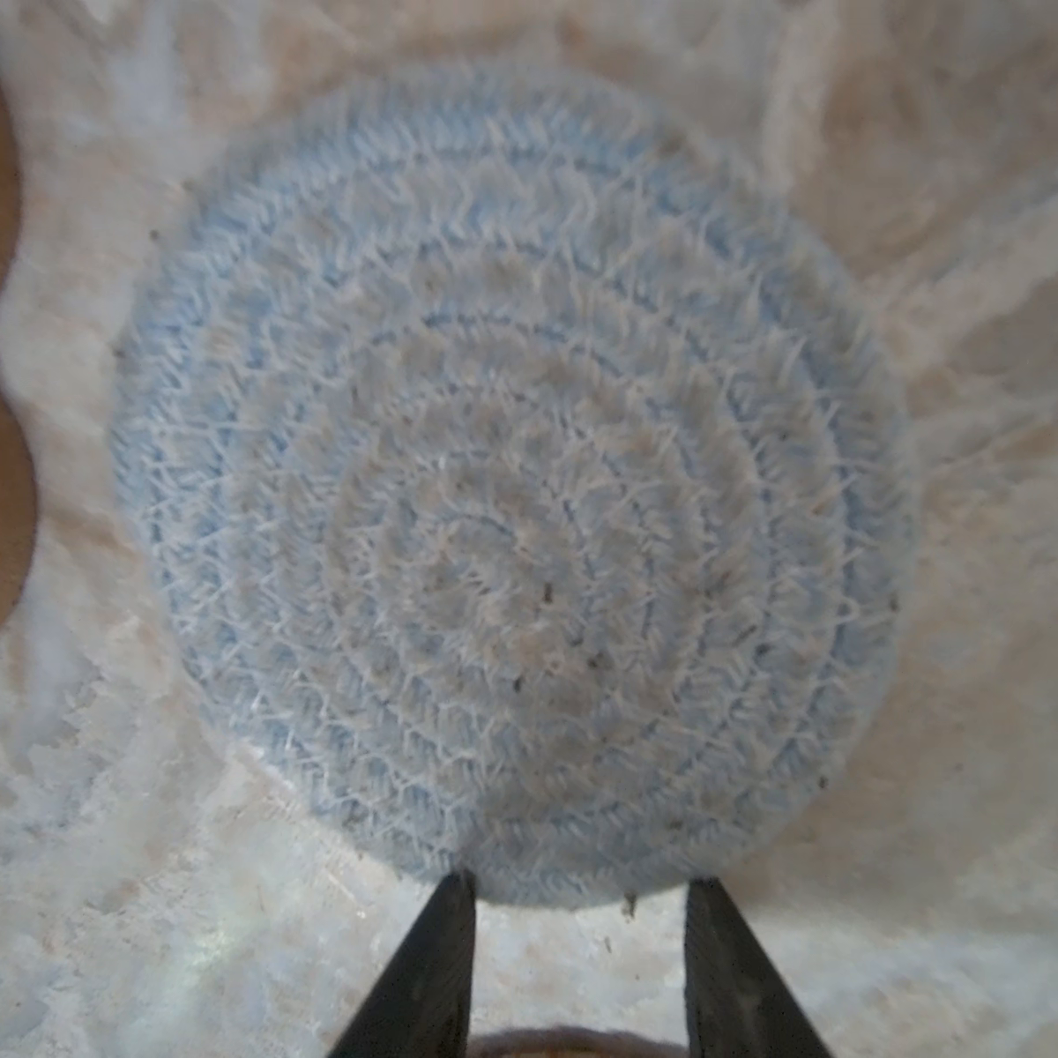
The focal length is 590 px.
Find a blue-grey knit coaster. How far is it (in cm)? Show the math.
Position in the image: (510, 477)
Edges: (171, 622), (878, 345)
Size in pixels = sqrt((878 - 171)^2 + (622 - 345)^2) = 759 px
Real size ≈ 11.3 cm
Distance = focal length * real size / size in pixels = 590 * 11.3 / 759 = 8.8 cm
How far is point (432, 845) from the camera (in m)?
0.102
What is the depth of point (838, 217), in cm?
7.2
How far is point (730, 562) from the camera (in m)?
0.081
